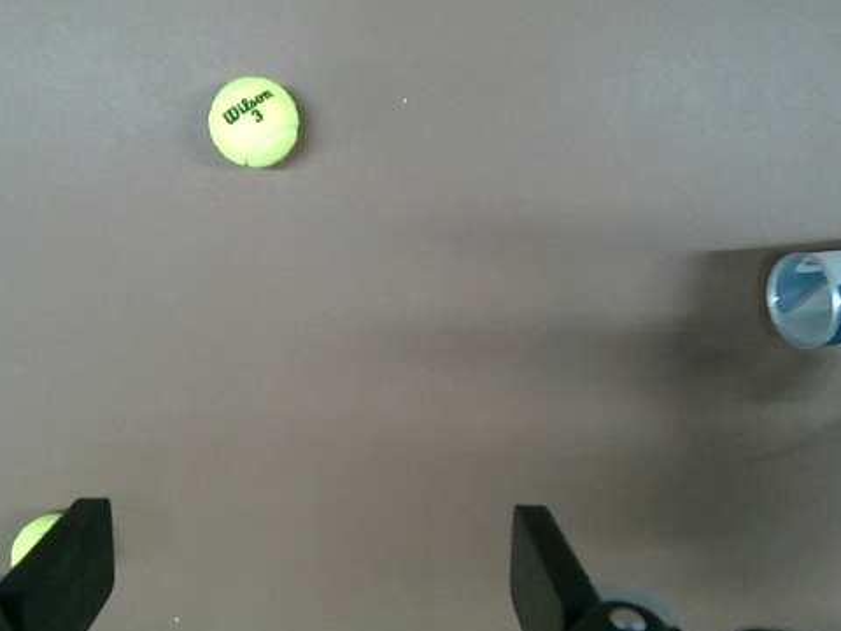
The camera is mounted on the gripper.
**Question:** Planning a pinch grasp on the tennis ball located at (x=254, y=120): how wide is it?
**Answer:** 6.7 cm.

